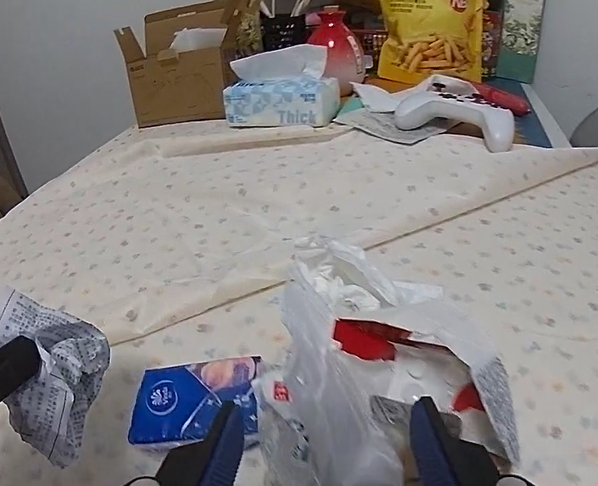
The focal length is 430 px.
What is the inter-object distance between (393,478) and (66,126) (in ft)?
5.28

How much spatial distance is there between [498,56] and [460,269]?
2.226ft

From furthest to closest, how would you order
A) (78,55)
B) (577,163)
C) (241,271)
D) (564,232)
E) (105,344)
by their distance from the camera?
(78,55) → (577,163) → (564,232) → (241,271) → (105,344)

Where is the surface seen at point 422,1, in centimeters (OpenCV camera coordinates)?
(20.7, -43.3, 64.8)

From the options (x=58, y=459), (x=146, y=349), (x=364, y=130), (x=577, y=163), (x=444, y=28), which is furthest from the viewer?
(x=444, y=28)

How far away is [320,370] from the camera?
5.91 inches

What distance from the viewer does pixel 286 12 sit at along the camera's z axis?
800 mm

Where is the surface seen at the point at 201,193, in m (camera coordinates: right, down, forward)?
(-0.097, -0.050, 0.422)

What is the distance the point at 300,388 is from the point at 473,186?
30.1cm

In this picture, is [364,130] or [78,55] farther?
[78,55]

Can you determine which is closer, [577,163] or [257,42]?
[577,163]

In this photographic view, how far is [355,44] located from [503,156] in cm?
35.2

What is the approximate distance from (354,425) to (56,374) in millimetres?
138

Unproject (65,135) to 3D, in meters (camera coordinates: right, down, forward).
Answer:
(-0.872, -0.424, 1.397)

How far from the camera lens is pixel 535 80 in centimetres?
82.3

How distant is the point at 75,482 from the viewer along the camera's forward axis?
0.19 m

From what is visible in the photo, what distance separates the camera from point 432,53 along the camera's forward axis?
68.8 centimetres

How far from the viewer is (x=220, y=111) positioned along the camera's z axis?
611 millimetres

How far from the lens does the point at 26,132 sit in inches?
57.46

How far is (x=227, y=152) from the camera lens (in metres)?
0.52

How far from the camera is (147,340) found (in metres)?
0.28

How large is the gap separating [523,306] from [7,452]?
37.1 centimetres

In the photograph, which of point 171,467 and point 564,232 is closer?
point 171,467
